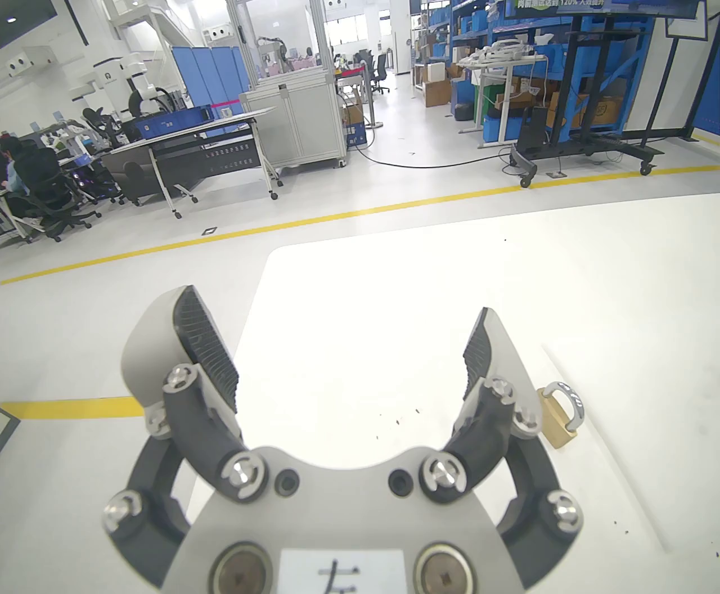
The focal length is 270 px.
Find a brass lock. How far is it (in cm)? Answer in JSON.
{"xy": [558, 430], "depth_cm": 21.6}
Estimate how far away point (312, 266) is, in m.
0.463
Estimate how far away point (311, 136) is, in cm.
279.8
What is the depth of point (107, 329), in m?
1.535
